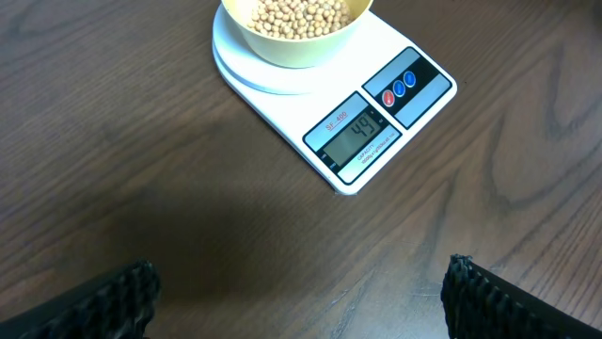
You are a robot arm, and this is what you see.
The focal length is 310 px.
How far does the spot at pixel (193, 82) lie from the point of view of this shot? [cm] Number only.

29.5

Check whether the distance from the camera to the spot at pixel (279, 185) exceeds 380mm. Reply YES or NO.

NO

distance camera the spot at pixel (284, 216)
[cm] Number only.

24.6

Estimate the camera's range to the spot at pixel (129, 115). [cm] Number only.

28.2

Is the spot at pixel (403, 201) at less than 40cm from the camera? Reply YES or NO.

YES

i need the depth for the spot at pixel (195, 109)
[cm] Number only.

28.3

